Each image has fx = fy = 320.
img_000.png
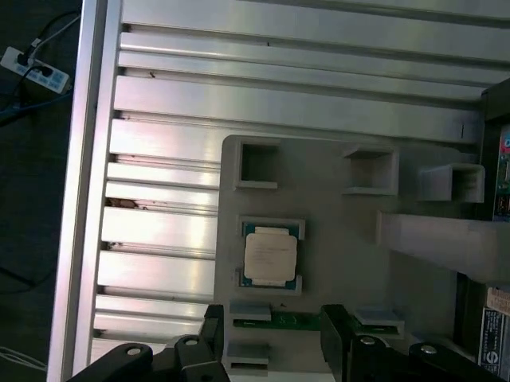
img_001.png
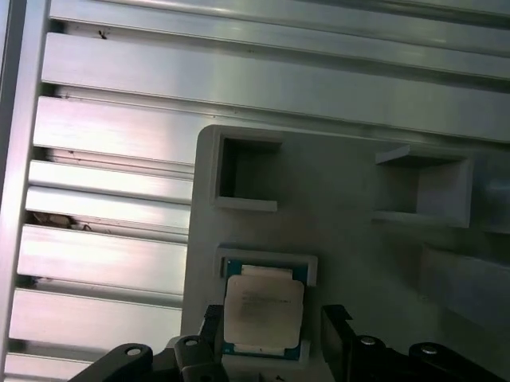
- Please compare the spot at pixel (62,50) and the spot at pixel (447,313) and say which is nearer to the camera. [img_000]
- the spot at pixel (447,313)
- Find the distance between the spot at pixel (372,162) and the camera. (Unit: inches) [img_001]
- 7.4 inches
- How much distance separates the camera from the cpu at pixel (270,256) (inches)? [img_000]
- 10.3 inches
